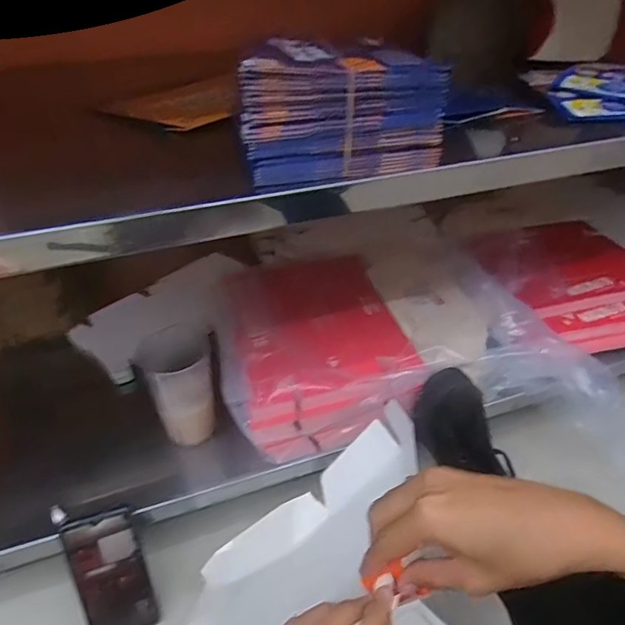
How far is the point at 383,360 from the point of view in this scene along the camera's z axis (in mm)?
643

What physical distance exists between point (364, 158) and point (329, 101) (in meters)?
0.057

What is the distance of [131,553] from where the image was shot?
0.546 metres

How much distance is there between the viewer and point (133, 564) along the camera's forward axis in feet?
1.802

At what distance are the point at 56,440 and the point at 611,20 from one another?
38.55 inches

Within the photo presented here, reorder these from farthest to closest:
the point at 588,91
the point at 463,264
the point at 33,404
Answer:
the point at 463,264 → the point at 33,404 → the point at 588,91

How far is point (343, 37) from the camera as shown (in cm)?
114.1

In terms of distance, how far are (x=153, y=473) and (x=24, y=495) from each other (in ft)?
0.554

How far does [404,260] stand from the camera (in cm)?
86.2

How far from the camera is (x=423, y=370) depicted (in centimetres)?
61.8

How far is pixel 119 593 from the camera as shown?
54.0 cm

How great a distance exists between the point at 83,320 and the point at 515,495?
74.2cm

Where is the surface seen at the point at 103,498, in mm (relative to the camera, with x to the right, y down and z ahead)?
(-301, 268, 690)

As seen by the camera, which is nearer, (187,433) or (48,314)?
(187,433)

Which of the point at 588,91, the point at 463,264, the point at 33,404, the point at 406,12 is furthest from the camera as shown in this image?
the point at 406,12

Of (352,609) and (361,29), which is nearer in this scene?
(352,609)

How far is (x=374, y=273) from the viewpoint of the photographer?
0.854 metres

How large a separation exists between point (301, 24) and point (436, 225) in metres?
0.643

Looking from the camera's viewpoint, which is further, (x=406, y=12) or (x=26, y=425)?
(x=406, y=12)

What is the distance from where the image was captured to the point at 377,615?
266 mm

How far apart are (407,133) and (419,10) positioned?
2.539 feet

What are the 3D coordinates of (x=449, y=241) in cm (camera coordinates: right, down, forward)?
(24.7, -12.7, 86.4)

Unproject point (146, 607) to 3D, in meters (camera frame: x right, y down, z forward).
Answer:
(-0.190, 0.339, 0.550)
